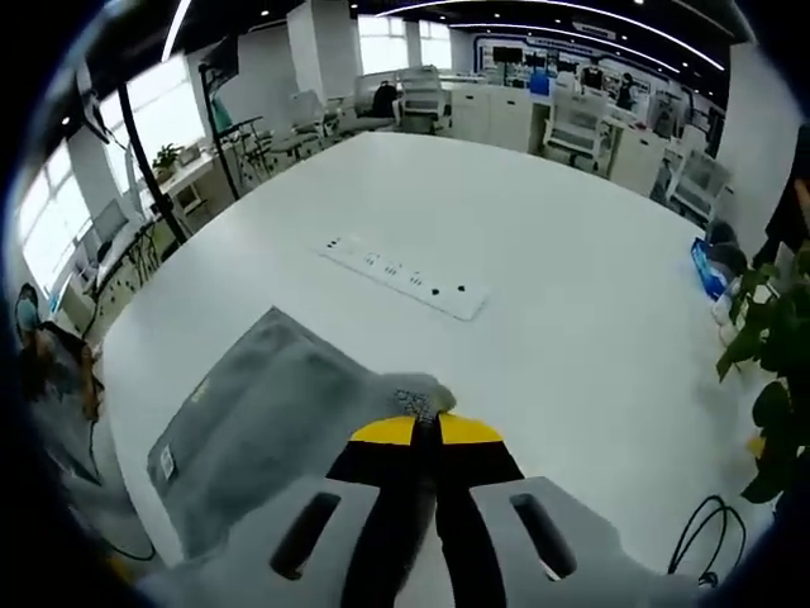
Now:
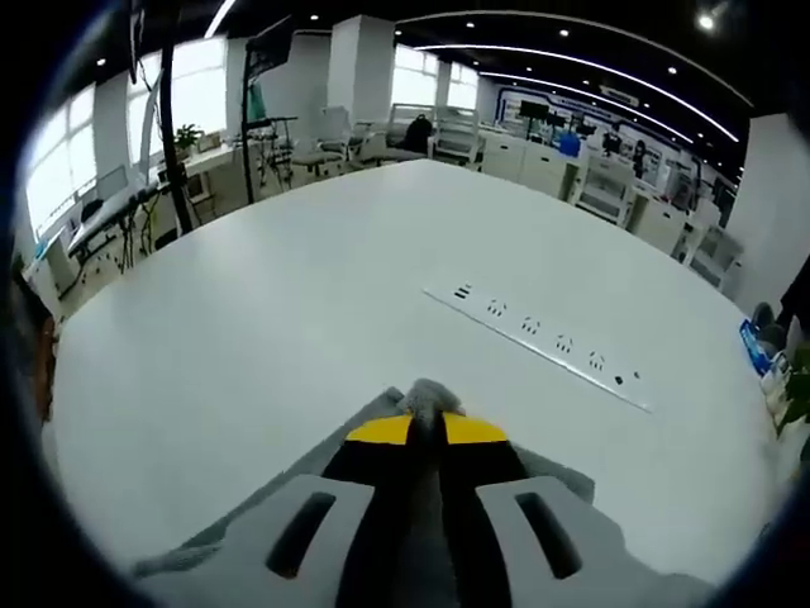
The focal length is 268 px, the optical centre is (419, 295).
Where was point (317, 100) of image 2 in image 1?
[287, 87]
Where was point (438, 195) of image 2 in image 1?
[355, 169]
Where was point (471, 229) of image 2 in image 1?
[365, 194]
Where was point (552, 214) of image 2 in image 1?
[459, 161]
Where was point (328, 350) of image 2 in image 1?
[252, 293]
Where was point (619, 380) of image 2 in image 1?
[437, 293]
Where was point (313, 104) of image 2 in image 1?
[284, 91]
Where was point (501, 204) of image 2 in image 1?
[408, 163]
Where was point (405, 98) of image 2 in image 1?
[376, 64]
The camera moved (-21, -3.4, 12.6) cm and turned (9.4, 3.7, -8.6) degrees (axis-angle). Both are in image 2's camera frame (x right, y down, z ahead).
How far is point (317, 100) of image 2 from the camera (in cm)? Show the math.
Same point in image 1: (287, 87)
Lens distortion: too large to triangulate
Estimated depth: about 342.7 cm
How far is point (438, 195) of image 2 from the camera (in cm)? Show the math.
Same point in image 1: (355, 169)
Lens distortion: too large to triangulate
Estimated depth: about 55.1 cm
